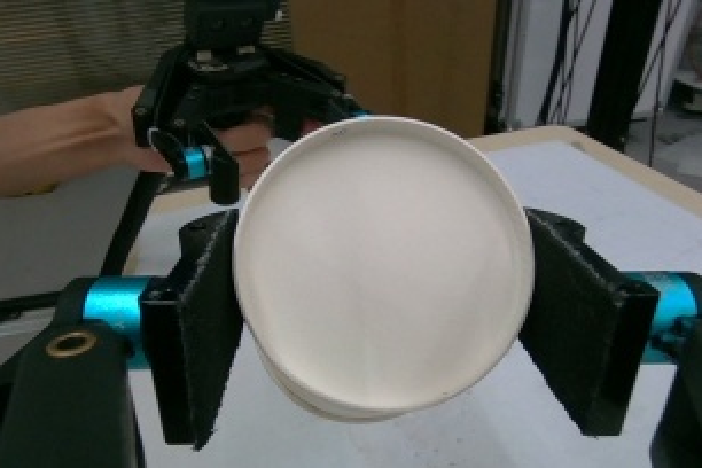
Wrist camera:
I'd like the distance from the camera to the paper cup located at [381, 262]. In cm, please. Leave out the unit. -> 9.8
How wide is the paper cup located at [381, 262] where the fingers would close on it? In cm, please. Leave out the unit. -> 5.7
